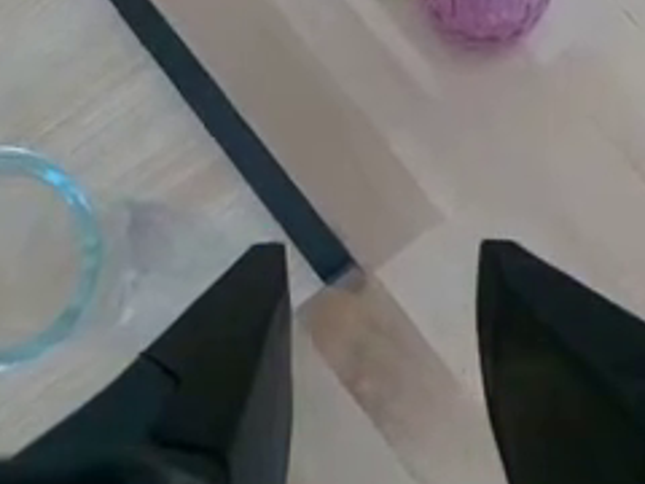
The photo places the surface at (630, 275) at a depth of 0.458 metres.
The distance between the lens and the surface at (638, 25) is 0.469 metres.
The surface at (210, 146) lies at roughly 0.330 metres from the camera.
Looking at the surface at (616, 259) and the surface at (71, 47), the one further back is the surface at (616, 259).
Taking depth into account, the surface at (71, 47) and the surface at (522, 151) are 0.245 metres apart.
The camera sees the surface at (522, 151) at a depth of 0.468 metres.
